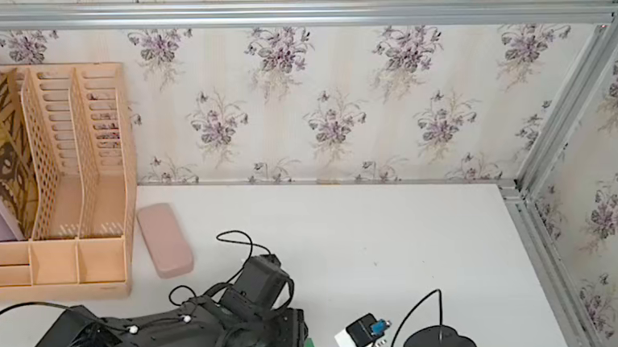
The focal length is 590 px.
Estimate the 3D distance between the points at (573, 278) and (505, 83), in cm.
40.0
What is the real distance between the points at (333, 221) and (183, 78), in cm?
40.1
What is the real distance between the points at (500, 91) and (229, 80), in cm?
51.9
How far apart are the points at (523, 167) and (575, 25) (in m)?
0.320
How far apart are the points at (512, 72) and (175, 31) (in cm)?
62.4
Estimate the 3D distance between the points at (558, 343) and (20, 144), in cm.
101.0
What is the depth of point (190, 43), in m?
1.043
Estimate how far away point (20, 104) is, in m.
1.000
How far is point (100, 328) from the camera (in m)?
0.557
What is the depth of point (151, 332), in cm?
59.5
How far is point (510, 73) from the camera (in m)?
1.089
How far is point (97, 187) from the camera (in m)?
1.222
